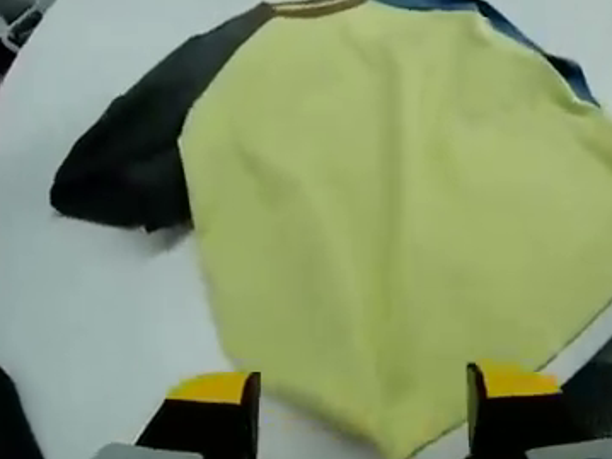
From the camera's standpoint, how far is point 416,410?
148mm

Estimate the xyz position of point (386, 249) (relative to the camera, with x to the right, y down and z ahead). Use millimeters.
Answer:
(44, 11, 195)

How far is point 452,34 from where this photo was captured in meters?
0.306

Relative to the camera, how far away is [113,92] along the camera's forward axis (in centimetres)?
31.0

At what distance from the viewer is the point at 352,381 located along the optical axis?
0.159m

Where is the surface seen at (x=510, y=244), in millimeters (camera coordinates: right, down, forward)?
(119, 10, 188)

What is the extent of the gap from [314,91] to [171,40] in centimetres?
21.3

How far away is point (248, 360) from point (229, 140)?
0.143m

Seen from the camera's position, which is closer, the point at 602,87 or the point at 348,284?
the point at 348,284

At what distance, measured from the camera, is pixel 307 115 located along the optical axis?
25.4 centimetres

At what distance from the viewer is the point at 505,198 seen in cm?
20.5

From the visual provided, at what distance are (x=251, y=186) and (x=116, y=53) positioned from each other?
30.4 centimetres

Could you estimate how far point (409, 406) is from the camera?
0.150 metres

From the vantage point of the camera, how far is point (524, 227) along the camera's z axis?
19.3 cm

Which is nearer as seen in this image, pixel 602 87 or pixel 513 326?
pixel 513 326

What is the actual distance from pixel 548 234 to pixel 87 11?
0.747 m

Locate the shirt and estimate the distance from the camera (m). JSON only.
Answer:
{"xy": [408, 209], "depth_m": 0.208}

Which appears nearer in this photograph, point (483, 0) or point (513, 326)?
point (513, 326)
